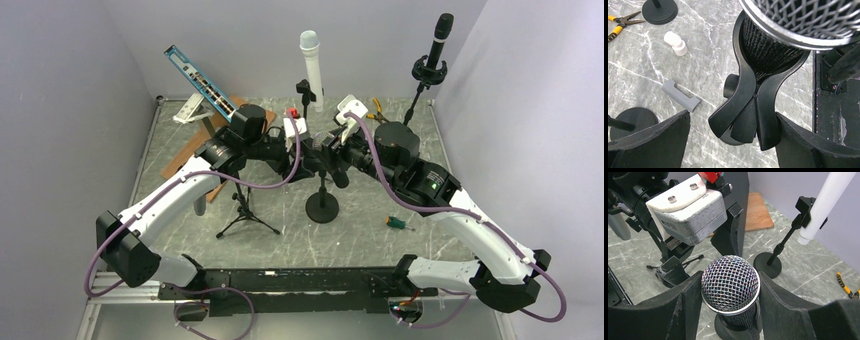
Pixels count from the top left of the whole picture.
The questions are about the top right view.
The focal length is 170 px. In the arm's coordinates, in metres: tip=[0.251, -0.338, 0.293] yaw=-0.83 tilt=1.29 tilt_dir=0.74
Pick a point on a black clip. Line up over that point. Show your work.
Black clip: at (756, 105)
Where the gripper would land: (731, 114)
Offset right in the picture ≈ 0.020 m
Offset up in the picture ≈ 0.001 m
Picture right, in the arm's axes = (cos(yaw), sin(yaw)) = (cos(-0.83), sin(-0.83)) = (0.675, -0.738)
Picture up, in the arm's axes = (-sin(yaw), cos(yaw)) = (0.738, 0.675)
Move = offset right × picture right + offset up × picture up = 0.020 × (0.675, -0.738) + 0.001 × (0.738, 0.675) = (0.014, -0.014) m
New position = tip + move = (0.251, -0.338) + (0.014, -0.014) = (0.265, -0.352) m
Length of the move = √(0.014² + (-0.014)²) = 0.01980 m
Lined up already (within 0.02 m)? 0.01980 < 0.02, so yes
